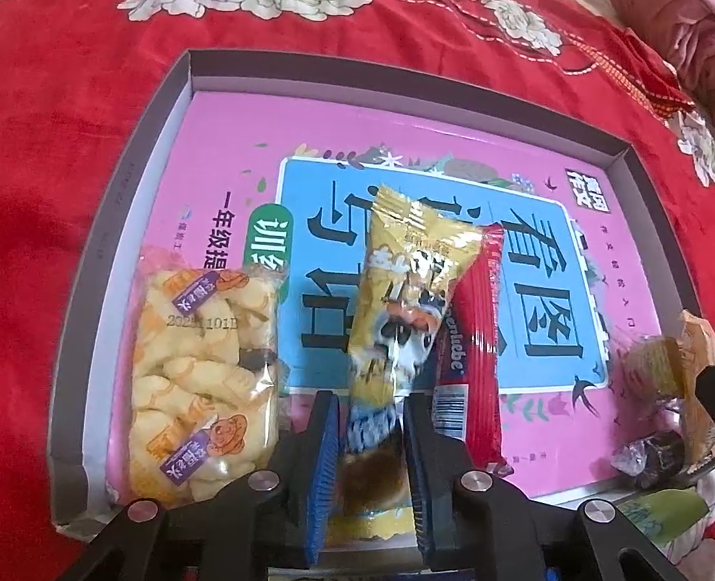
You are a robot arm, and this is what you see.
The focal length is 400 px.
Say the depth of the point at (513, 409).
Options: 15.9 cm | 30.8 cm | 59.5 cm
15.9 cm
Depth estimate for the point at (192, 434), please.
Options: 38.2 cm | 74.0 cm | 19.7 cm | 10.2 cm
10.2 cm
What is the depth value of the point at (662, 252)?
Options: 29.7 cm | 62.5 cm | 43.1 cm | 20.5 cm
20.5 cm
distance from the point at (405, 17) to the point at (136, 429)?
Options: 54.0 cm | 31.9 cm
31.9 cm
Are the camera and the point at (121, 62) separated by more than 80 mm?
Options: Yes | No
Yes
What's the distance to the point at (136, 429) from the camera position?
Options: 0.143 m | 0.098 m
0.098 m
